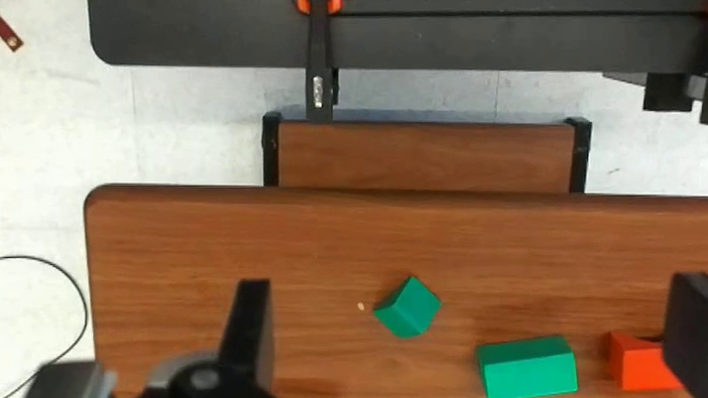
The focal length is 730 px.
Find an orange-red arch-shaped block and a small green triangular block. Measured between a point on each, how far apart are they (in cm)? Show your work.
Orange-red arch-shaped block: at (642, 366), depth ≈ 48.8 cm
Small green triangular block: at (409, 307), depth ≈ 48.6 cm
Offset in the image plane ≈ 16.2 cm
Depth offset = 48.8 - 48.6 = 0.2 cm
Straight-line distance = sqrt(offset in the image plane^2 + depth offset^2) = sqrt(16.2^2 + 0.2^2) = 16.2 cm
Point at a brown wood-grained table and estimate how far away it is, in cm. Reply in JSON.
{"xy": [309, 233], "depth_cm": 49.2}
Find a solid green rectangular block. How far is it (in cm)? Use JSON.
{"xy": [528, 371], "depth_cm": 49.6}
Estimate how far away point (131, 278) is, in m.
0.505
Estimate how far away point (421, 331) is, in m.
0.486
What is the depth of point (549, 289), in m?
0.498
